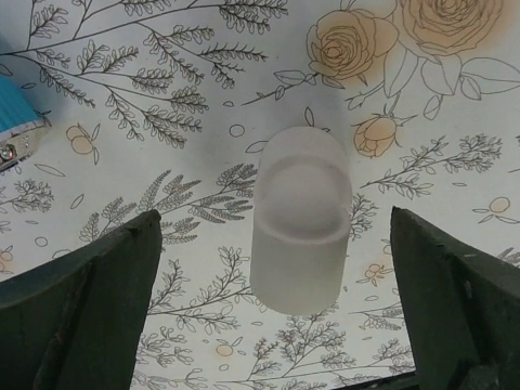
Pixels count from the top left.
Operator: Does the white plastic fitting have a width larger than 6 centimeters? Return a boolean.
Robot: False
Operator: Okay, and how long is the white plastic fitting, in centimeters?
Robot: 7.2
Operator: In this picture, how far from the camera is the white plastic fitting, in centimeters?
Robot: 13.6
